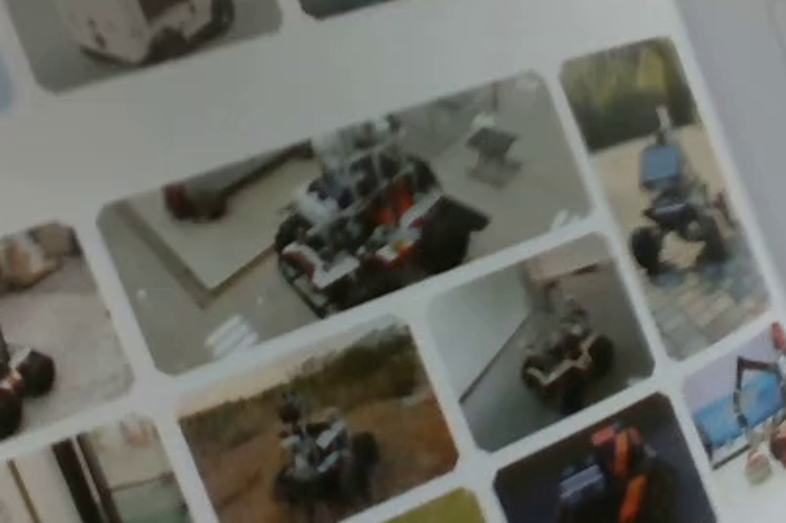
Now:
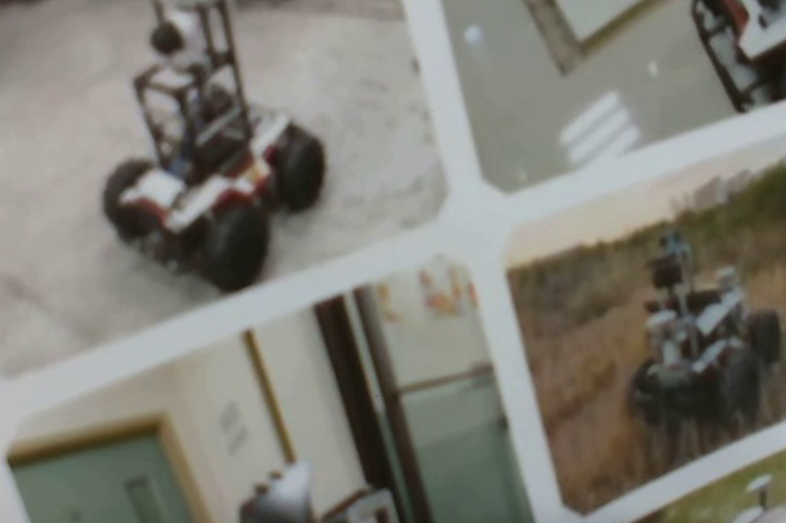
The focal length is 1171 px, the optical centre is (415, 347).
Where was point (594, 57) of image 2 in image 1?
[221, 297]
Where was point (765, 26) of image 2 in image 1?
[327, 270]
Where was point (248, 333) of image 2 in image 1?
[11, 461]
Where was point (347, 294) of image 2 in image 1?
[73, 438]
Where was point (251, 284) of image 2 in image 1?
[13, 435]
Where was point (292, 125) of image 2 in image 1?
[33, 351]
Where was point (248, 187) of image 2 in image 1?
[8, 386]
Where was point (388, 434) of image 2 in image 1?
[105, 516]
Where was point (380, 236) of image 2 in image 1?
[93, 405]
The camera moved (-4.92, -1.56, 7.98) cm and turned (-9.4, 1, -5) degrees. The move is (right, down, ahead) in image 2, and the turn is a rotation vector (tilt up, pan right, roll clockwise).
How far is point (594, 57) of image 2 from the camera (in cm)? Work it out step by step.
In image 1: (221, 297)
Lens distortion: small
Corrected for the turn = (221, 297) rotated by (9.4, -1, 5) degrees = (209, 83)
Disparity in x = 209 − 594 = -385 px
Pixels from centre = 209 − 415 = -206 px
Depth = (focal length × move right − pixels from centre × move ahead) ÷ disparity = (1171 × (-4.92) − (-206) × 7.98) ÷ (-385) = (-5761.32 − (-1643.88)) ÷ (-385) = -4117.44 ÷ (-385) = 10.7 cm
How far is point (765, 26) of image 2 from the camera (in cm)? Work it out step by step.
In image 1: (327, 270)
Lens distortion: small
Corrected for the turn = (327, 270) rotated by (9.4, -1, 5) degrees = (320, 65)
Disparity in x = 320 − 765 = -445 px
Pixels from centre = 320 − 415 = -95 px
Depth = (focal length × move right − pixels from centre × move ahead) ÷ disparity = (1171 × (-4.92) − (-95) × 7.98) ÷ (-445) = (-5761.32 − (-758.1)) ÷ (-445) = -5003.22 ÷ (-445) = 11.2 cm
